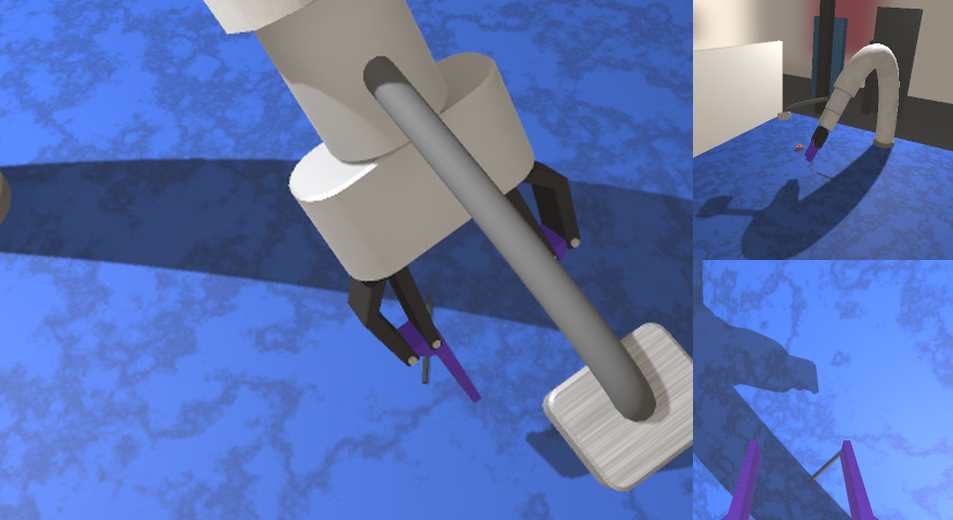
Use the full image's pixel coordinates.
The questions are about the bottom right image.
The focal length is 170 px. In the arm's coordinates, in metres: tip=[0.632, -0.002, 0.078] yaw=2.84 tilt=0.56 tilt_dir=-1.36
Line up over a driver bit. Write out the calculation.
Driver bit: pixel (824, 468)
Going straight down, the gripper lands at: (818, 416)
Error right in the picture ≈ 0.009 m
Error up in the picture ≈ -0.066 m
Picture right, in the arm's axes = (cos(yaw), sin(yaw)) = (cos(2.84), sin(2.84)) = (-0.955, 0.297)
Picture up, in the arm's axes = (-sin(yaw), cos(yaw)) = (-0.297, -0.955)
Move = error right × picture right + error up × picture up = 0.009 × (-0.955, 0.297) + (-0.066) × (-0.297, -0.955) = (0.011, 0.066) m
Goal = tip + move = (0.632, -0.002) + (0.011, 0.066) = (0.643, 0.064) m
Length of the move = √(0.011² + 0.066²) = 0.067 m
Already lined up (within 0.02 m)? 0.067 ≥ 0.02, so no
